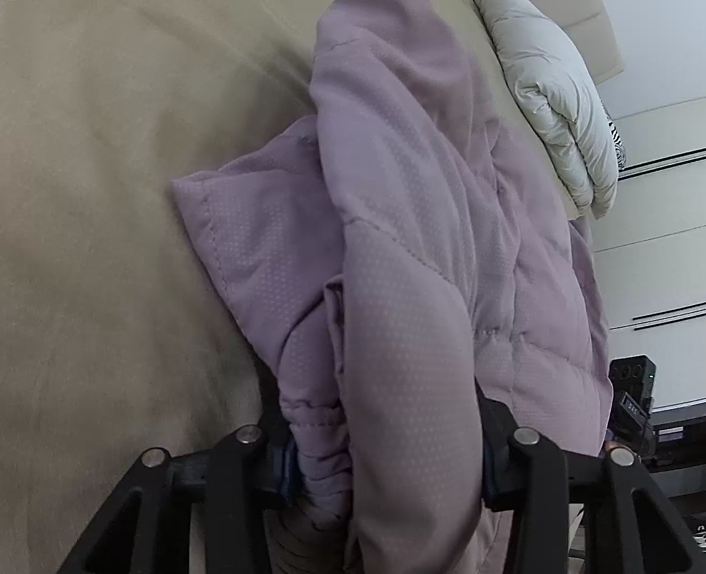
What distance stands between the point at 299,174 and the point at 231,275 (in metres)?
0.038

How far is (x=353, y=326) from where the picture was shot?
0.069m

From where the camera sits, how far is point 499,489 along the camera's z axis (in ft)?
0.202

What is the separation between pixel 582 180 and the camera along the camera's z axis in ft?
3.079

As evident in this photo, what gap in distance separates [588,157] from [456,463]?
1.163 meters

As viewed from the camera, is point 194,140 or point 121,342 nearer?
point 121,342

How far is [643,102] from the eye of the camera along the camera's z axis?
1.273 m

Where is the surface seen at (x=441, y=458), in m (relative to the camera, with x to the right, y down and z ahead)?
(0.018, 0.037, 0.064)

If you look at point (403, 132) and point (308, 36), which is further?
point (308, 36)

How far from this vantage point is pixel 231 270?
0.318 feet

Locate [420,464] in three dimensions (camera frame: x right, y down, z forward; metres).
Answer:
(0.013, 0.038, 0.063)

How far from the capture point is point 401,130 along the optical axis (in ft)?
0.313

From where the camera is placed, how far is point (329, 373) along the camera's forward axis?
82 millimetres

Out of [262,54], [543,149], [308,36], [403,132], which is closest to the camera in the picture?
[403,132]

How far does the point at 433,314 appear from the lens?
2.92 inches

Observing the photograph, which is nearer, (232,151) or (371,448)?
(371,448)

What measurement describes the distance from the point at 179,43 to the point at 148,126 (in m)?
0.049

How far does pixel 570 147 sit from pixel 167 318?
1.098 meters

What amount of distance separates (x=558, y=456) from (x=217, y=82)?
0.566 ft

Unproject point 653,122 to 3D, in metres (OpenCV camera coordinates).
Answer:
(1.848, -1.045, 1.274)

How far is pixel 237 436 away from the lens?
0.075 metres

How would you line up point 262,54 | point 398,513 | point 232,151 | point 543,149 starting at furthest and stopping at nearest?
1. point 543,149
2. point 262,54
3. point 232,151
4. point 398,513

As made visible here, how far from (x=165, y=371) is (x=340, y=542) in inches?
2.83
